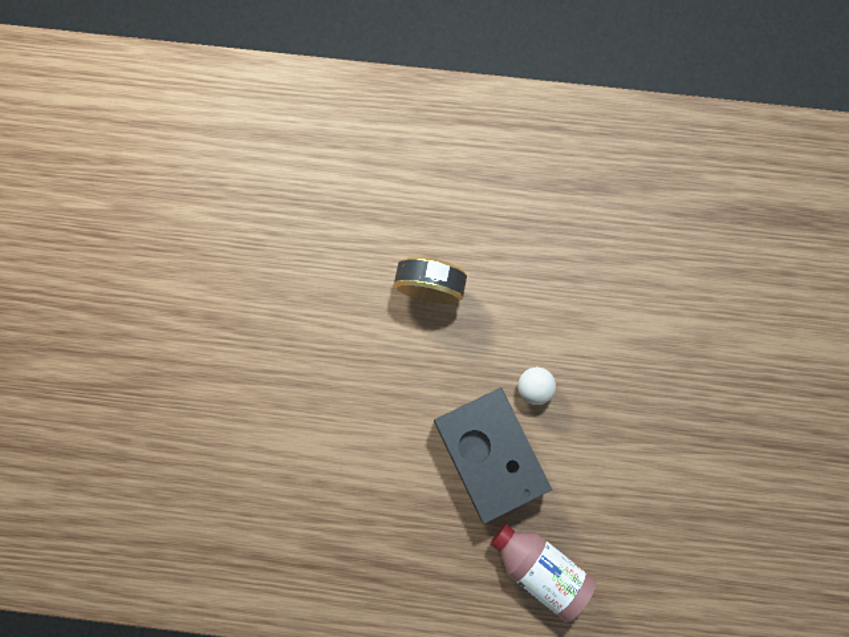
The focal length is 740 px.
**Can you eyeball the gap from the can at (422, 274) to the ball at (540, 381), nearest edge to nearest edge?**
4.5 inches.

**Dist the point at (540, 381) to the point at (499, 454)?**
3.9 inches.

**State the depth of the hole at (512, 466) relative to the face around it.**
1.1 inches.

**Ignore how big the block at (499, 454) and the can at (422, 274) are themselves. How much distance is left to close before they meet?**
4.5 inches.

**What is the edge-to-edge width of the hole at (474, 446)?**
1.5 inches.

